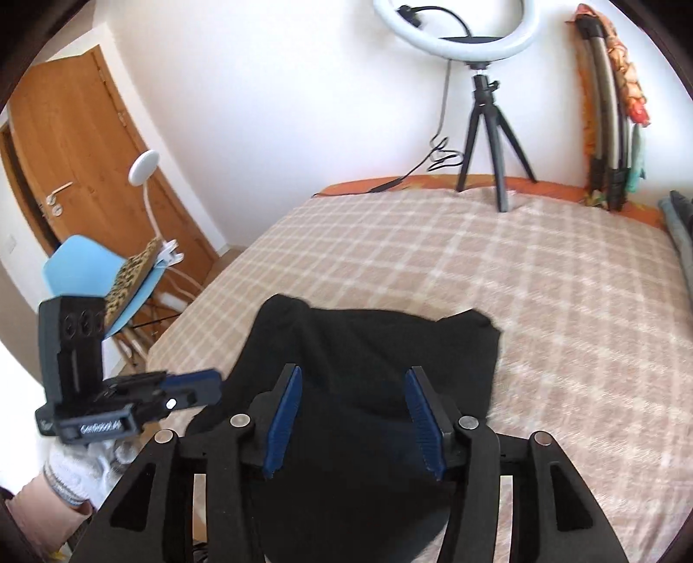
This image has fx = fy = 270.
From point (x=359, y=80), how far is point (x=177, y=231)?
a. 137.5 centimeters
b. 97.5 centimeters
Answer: a.
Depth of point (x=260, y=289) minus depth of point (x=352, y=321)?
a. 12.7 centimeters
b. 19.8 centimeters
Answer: a.
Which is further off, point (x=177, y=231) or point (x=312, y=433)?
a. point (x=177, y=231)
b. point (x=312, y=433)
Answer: a.
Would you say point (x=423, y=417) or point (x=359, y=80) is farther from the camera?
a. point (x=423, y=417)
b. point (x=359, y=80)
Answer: b.
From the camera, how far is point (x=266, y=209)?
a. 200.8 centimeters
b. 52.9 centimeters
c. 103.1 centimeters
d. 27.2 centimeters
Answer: c.
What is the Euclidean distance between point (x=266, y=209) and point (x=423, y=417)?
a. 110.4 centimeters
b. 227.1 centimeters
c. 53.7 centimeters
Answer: a.
